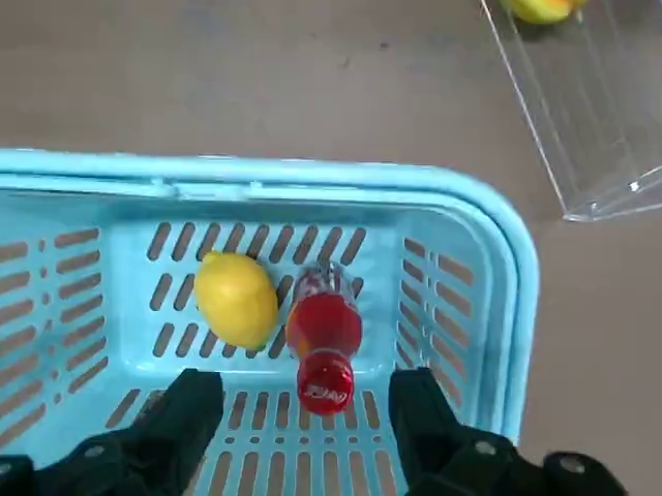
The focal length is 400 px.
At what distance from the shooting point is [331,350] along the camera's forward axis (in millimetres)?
209

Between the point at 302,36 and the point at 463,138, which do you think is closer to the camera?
the point at 302,36

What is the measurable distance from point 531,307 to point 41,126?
1.299 ft

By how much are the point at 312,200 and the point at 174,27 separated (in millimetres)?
243

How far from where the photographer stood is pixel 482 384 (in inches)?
8.70

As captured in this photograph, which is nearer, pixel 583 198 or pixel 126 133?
pixel 126 133

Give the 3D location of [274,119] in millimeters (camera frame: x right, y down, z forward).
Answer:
(-51, -115, 345)

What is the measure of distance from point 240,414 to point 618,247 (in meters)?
0.384

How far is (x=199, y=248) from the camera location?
36.2cm

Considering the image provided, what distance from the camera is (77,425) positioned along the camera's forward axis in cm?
30.0

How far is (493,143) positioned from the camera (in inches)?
14.10

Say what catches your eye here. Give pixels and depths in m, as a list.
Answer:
- bottle (324,336): 0.229 m
- lemon (237,300): 0.313 m
- blue basket (508,271): 0.196 m

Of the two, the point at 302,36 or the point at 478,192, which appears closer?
the point at 478,192

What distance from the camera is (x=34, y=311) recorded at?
26.8 cm

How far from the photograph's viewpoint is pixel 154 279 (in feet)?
1.195

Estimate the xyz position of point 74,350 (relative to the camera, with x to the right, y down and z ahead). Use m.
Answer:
(-0.203, 0.077, 0.311)

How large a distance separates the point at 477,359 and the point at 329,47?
27.3 centimetres

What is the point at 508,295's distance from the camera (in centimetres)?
19.8
